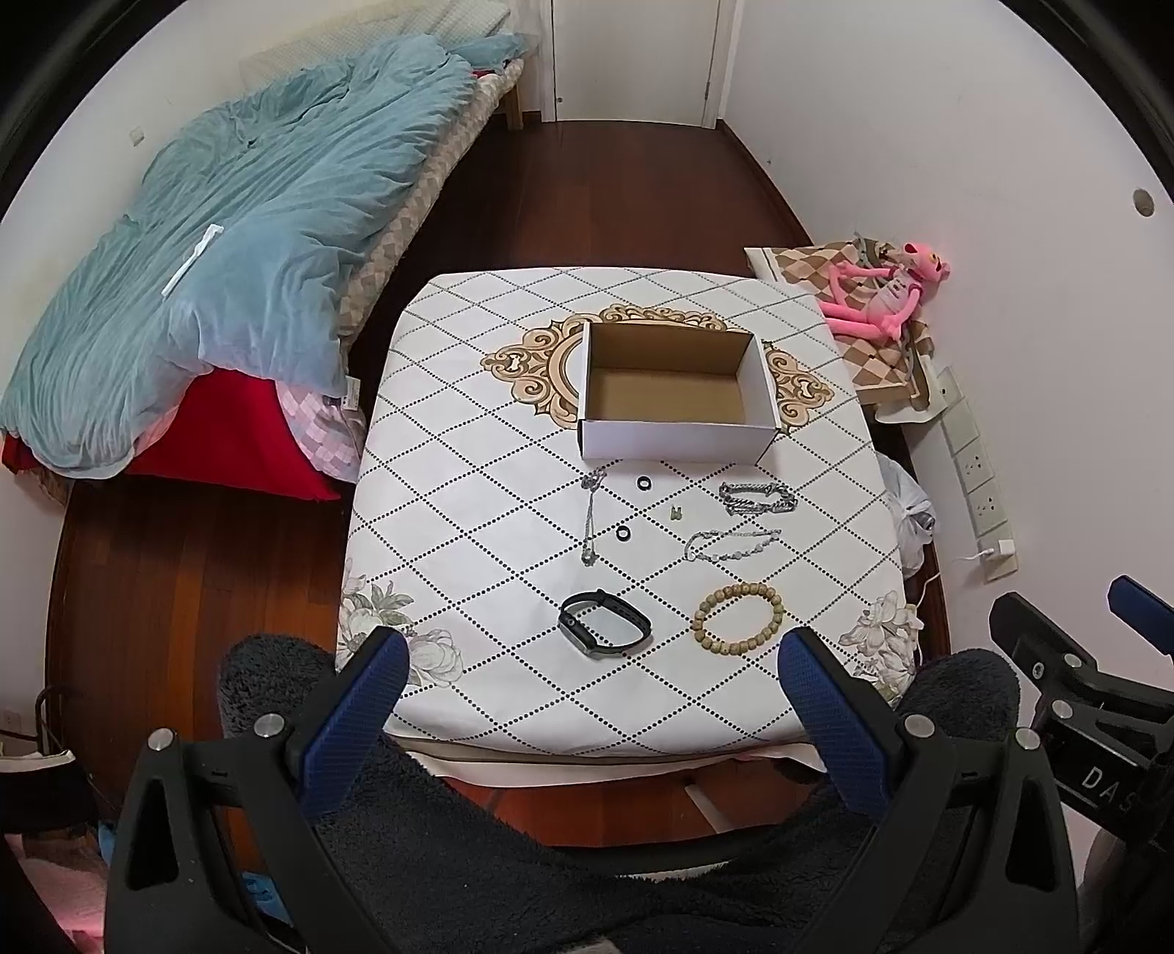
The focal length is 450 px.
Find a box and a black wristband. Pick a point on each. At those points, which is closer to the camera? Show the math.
Box: at (662, 392), depth ≈ 47.3 cm
Black wristband: at (613, 604), depth ≈ 37.5 cm
Compare the depths: 37.5 < 47.3
Closer: black wristband
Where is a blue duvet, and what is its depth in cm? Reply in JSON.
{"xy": [303, 166], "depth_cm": 55.6}
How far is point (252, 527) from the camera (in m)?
0.87
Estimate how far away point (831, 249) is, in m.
0.88
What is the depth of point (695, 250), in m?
1.27
